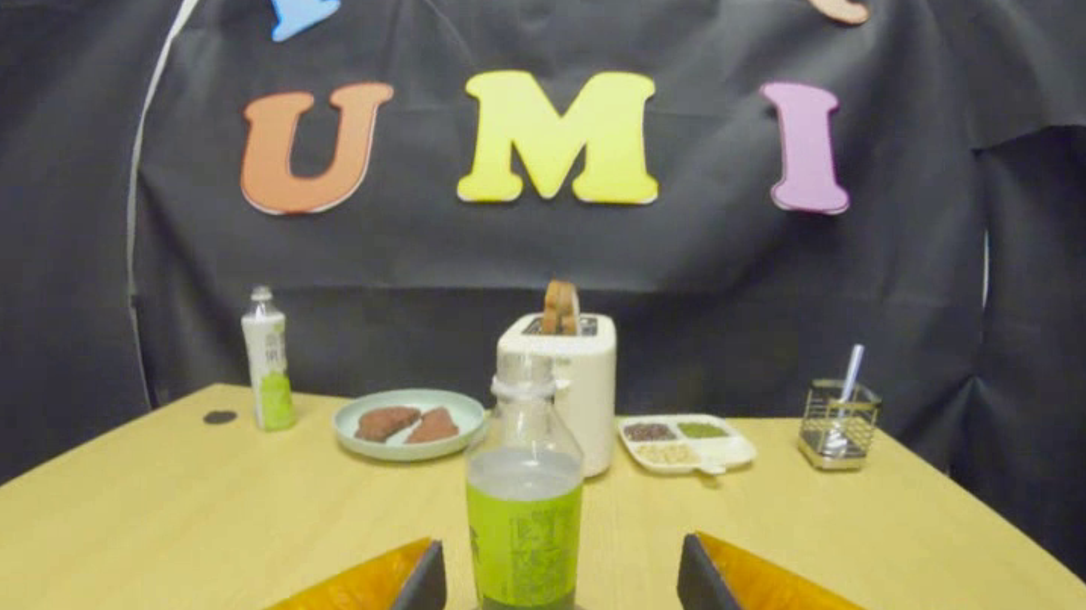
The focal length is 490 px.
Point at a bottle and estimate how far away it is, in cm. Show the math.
Pixel: (526, 459)
Edges: (468, 504), (580, 504)
Apparent size = 580 - 468 = 112 px
True size ≈ 5.5 cm
Depth = focal length × true size / apparent size = 490 × 5.5 / 112 = 24.1 cm
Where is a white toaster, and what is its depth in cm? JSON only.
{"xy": [579, 353], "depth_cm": 48.9}
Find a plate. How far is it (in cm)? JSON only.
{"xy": [424, 398], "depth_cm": 71.3}
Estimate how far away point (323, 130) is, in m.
0.735
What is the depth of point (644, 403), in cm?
83.9
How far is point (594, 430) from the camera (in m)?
0.510
